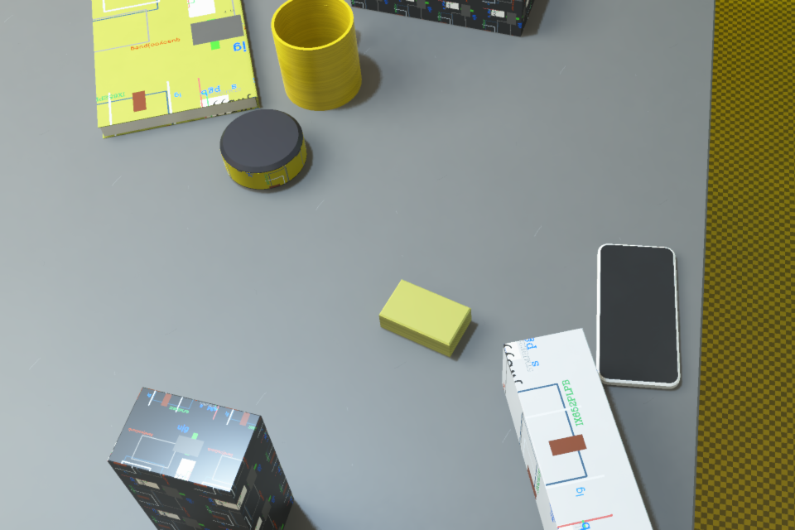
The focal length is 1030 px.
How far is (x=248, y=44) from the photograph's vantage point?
3.742 ft

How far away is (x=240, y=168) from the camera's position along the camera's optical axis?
3.339ft

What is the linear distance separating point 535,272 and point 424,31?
0.348 m

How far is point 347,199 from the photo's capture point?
1.028m

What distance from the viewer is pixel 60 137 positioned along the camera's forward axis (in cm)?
110.1

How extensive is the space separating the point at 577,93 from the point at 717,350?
2.467 ft

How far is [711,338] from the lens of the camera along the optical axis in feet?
5.557

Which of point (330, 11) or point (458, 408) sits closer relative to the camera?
point (458, 408)

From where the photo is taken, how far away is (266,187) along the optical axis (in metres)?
1.034

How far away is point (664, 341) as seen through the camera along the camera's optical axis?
0.903 m

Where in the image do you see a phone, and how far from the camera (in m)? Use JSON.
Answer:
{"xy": [637, 316], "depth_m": 0.919}

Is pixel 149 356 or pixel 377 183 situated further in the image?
pixel 377 183

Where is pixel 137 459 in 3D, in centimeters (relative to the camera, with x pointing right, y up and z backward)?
(-17.9, -13.4, -71.0)

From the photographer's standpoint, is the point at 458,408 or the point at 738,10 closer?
the point at 458,408

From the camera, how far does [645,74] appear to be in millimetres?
1097

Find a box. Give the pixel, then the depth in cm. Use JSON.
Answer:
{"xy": [200, 465], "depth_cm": 70.4}

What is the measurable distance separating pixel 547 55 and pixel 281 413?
0.500 m

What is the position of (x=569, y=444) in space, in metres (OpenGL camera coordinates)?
(0.132, -0.138, -0.789)

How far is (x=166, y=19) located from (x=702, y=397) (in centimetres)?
100.9
